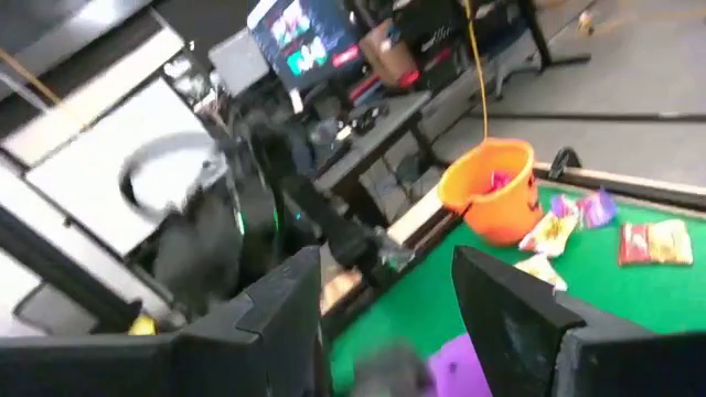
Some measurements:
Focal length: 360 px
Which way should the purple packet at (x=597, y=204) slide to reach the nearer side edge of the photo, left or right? right
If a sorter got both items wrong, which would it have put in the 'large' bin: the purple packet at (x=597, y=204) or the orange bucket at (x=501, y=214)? the purple packet
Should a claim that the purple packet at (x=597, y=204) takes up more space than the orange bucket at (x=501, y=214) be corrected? yes
